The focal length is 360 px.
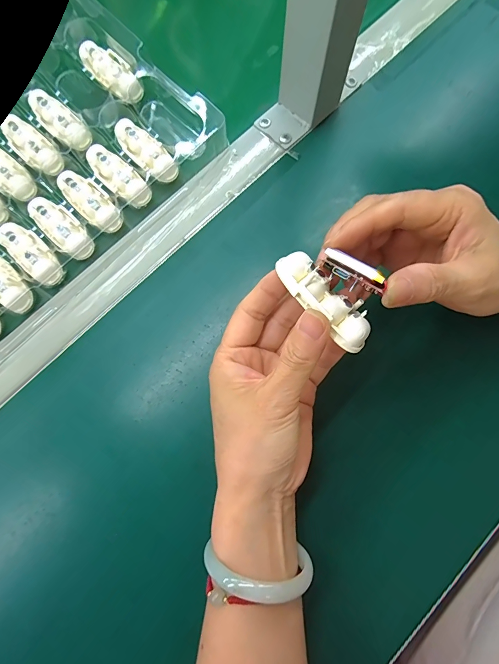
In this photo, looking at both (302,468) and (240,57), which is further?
(240,57)

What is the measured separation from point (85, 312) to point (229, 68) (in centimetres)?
34.1

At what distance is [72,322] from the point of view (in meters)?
0.274

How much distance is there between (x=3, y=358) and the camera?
269 mm

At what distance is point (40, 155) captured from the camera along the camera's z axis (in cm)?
29.1

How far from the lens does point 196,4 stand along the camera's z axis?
38.5cm

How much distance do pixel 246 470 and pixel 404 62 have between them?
0.376 m

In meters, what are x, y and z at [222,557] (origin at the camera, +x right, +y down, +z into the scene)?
(-0.014, 0.119, 0.188)

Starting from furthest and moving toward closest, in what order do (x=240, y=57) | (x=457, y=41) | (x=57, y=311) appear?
(x=240, y=57) > (x=457, y=41) > (x=57, y=311)

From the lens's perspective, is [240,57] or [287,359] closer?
[287,359]

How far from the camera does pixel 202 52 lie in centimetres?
41.3

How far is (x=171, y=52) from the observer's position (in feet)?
1.388

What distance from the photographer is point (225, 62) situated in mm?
414

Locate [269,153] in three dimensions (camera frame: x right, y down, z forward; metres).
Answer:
(0.017, -0.154, 0.308)

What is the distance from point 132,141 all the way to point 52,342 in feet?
0.565

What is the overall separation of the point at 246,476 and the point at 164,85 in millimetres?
304

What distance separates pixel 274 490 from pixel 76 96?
374 mm

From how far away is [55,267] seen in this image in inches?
10.77

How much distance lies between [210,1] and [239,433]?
1.481ft

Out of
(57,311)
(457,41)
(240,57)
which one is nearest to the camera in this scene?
(57,311)

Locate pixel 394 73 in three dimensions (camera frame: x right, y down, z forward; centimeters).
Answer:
(13.1, -23.4, 32.2)

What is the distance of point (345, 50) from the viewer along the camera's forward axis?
261 mm

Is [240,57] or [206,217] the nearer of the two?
[206,217]
